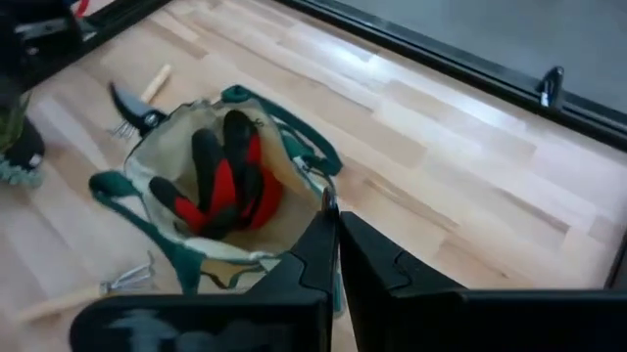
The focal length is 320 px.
how far away is the pruner seen at (132, 103) from the camera in this shot Answer: Its depth is about 29.8 centimetres.
how far away is the red-and-black glove seen at (220, 181) from the camera in this shot Answer: Its depth is about 28.4 centimetres.
how far away is the surface at (118, 269) from the camera in this shot Answer: Its depth is about 38.2 centimetres.
how far away is the surface at (37, 28) from the camera in this shot Answer: Its depth is about 27.7 centimetres.
